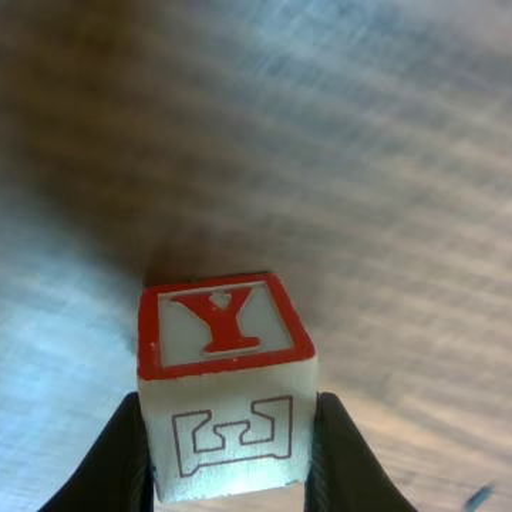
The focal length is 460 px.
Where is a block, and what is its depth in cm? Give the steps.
Position in the image: (226, 371)
Opposite edges: (140, 398), (316, 374)
Apparent size = √((316 - 140)² + (398 - 374)²) = 178 px
Real size ≈ 3.1 cm
Distance = focal length × real size / apparent size = 460 × 3.1 / 178 = 8.0 cm
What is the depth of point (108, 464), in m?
0.066
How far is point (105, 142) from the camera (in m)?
0.084
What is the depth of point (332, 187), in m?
0.094
